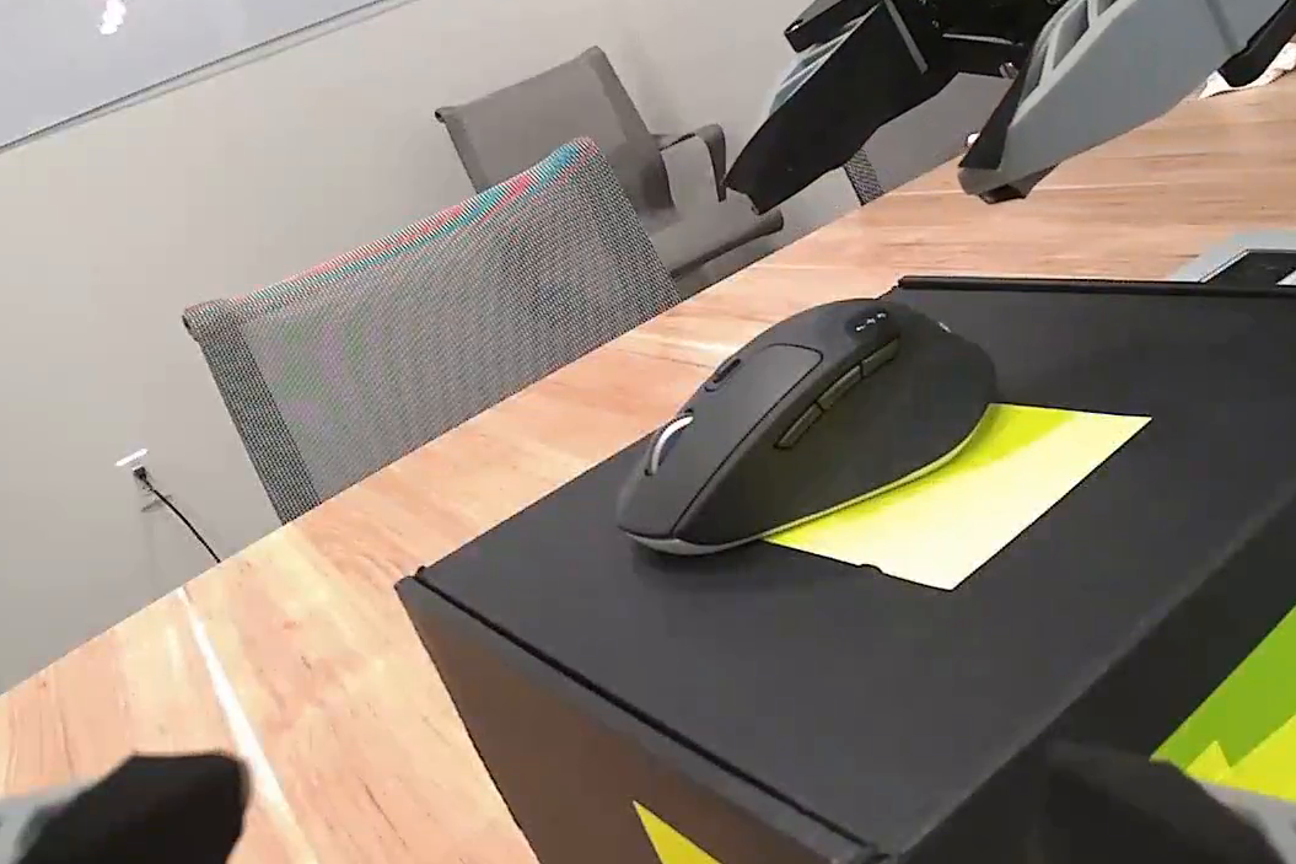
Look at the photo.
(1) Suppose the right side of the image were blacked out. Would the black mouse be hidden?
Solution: yes
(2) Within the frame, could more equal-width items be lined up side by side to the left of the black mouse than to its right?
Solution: yes
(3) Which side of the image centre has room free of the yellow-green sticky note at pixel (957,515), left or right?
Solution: left
